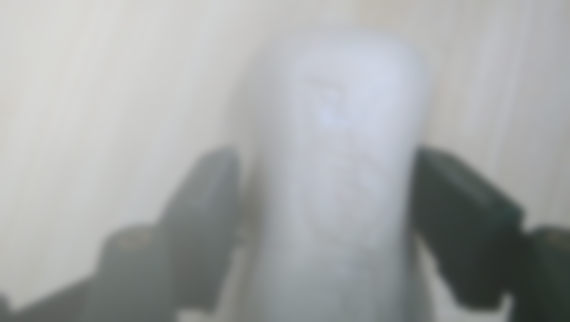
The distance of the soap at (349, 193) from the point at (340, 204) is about 3 mm.
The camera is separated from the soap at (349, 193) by 84 mm.
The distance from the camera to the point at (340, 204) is 84 mm.
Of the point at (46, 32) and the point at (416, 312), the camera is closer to the point at (416, 312).
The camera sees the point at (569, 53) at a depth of 116 mm.
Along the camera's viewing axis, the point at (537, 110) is 114 mm out.
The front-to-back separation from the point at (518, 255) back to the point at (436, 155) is 20 mm.
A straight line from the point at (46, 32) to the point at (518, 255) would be 153 mm long.
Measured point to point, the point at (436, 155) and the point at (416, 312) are 36 mm apart.
